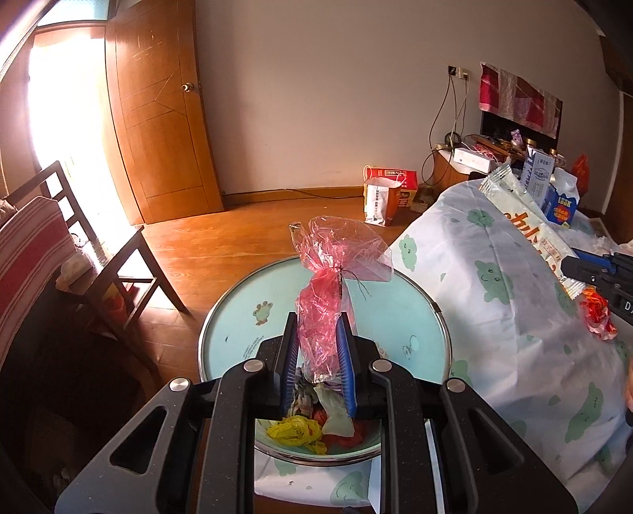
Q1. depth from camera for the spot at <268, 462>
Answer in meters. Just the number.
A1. 0.27

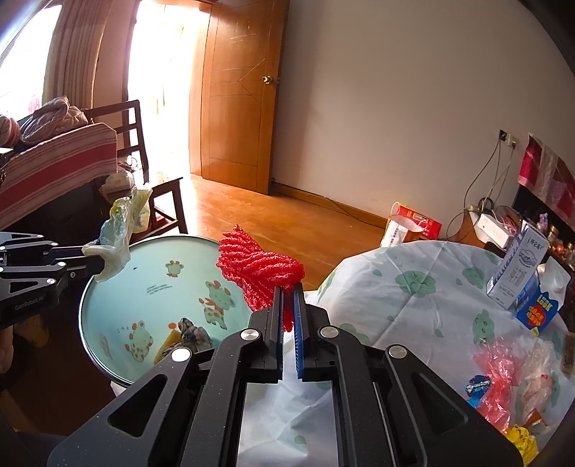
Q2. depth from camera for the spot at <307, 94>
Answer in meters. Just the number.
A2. 1.44

